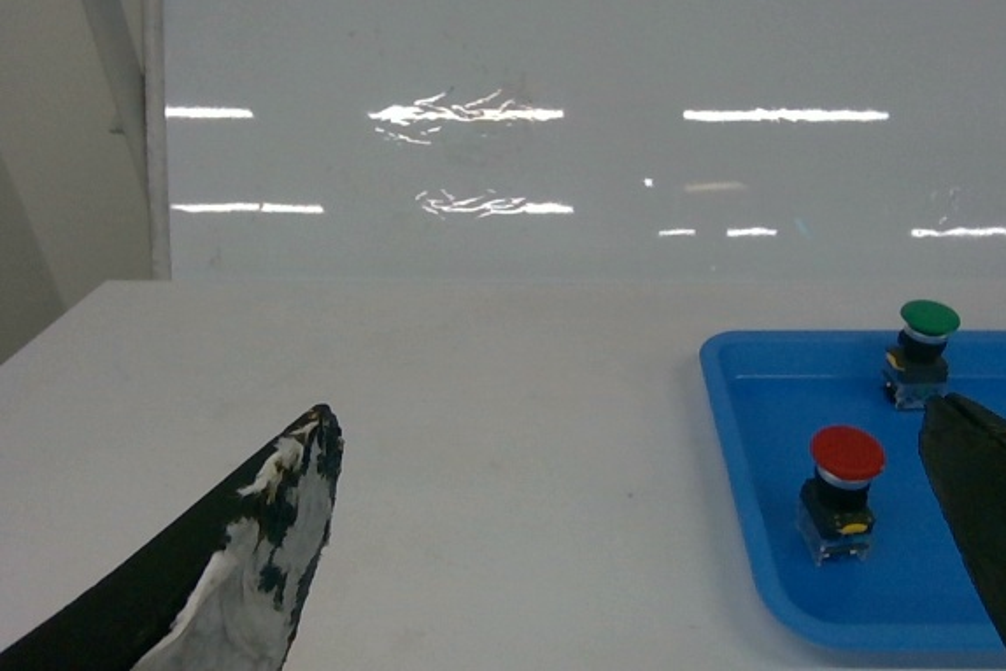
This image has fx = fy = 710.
| the red cap @ column 843, row 451 or the tray @ column 780, row 386 nearer camera | the red cap |
| estimated width of the red cap @ column 843, row 451 | 3.8 cm |
